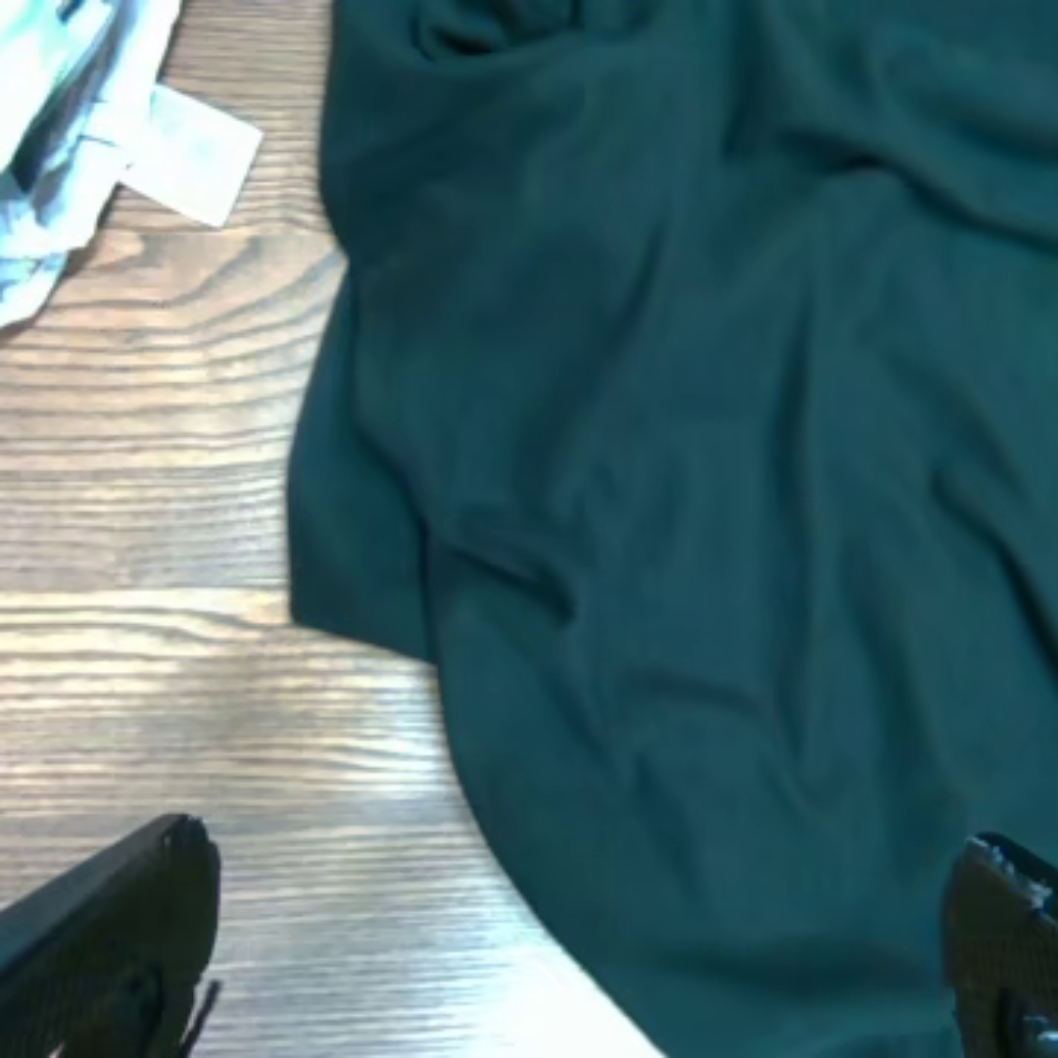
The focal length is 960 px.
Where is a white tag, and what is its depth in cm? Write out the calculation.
Location: (195, 151)
Edges: (164, 204), (212, 107)
Apparent size = sqrt((212 - 164)^2 + (204 - 107)^2) = 108 px
True size: about 3.8 cm
Distance from the camera = focal length * true size / apparent size = 960 * 3.8 / 108 = 33.8 cm
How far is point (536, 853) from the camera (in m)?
0.30
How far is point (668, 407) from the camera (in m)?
0.31
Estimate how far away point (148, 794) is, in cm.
30.4
